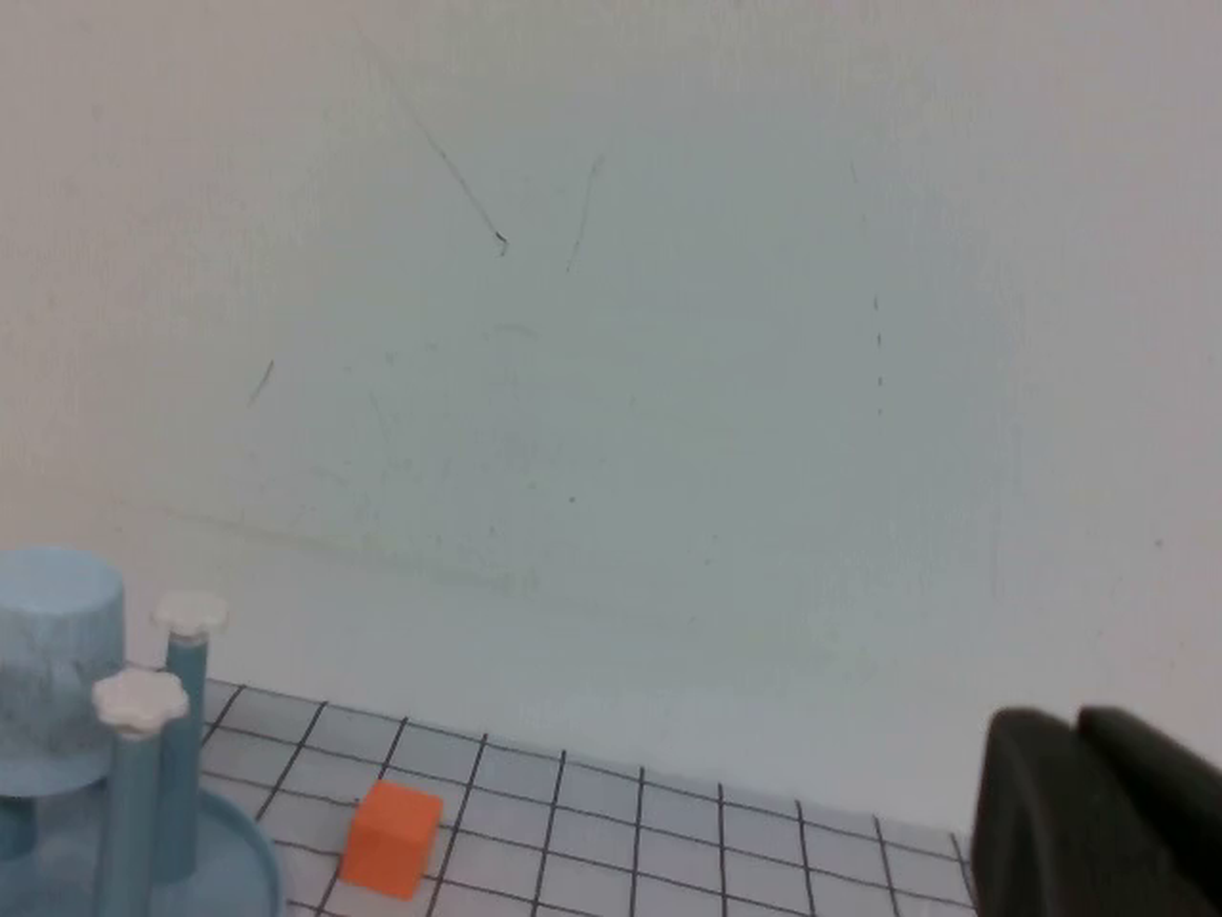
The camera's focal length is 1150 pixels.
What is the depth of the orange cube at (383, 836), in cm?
52.5
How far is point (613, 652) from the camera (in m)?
0.666
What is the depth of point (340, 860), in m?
0.559
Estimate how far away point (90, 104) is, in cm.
56.8
